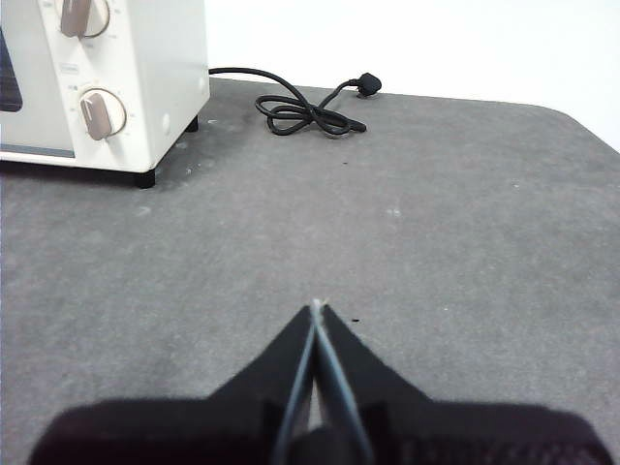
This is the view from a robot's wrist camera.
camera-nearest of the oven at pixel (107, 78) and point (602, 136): The oven at pixel (107, 78).
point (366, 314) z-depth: 11.7 inches.
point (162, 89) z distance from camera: 15.0 inches.
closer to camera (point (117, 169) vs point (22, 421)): Point (22, 421).
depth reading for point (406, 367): 10.4 inches.
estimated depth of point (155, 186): 16.3 inches.
